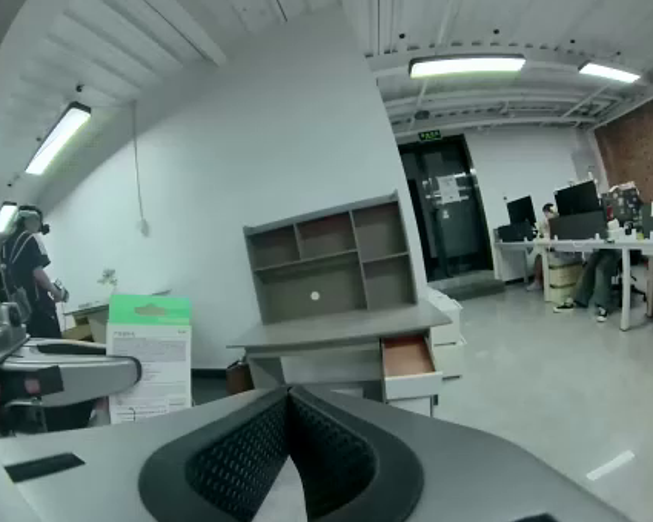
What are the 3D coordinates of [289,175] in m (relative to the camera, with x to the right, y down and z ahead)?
(-0.217, -0.521, 1.351)

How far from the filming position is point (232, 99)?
137.4 cm

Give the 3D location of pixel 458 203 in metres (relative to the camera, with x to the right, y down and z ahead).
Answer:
(2.223, -0.963, 3.641)

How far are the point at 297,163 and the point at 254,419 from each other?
4.701 feet

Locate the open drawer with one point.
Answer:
(409, 356)

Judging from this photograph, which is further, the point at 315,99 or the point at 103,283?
the point at 103,283

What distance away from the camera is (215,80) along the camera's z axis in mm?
1383

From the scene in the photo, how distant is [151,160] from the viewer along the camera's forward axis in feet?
4.850

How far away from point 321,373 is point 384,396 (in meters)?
0.655

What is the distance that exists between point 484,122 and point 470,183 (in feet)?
3.386

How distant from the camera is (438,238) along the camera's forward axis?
3.726m

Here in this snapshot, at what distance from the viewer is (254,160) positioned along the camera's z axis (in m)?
1.373

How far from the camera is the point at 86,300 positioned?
1661 millimetres

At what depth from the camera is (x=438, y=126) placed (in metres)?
3.188

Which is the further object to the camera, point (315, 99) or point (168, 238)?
point (168, 238)

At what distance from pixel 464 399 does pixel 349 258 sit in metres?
1.194

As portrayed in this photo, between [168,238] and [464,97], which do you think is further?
[464,97]

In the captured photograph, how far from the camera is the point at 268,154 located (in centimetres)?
136.0
